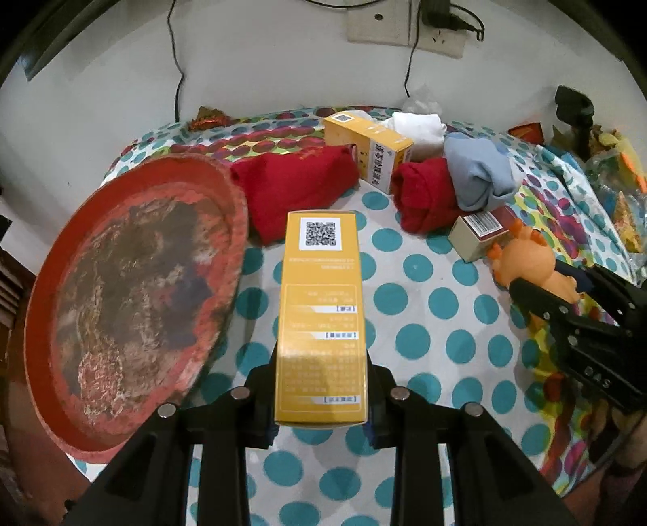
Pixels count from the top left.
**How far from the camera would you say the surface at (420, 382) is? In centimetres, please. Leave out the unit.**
13.7

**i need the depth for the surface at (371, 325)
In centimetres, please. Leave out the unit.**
15.8

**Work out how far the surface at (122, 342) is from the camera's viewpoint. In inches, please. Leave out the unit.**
6.2

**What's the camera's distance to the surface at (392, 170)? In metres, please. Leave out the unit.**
0.189

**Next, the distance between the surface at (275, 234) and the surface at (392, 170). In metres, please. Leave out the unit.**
0.111

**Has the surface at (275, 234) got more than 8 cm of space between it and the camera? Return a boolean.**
True

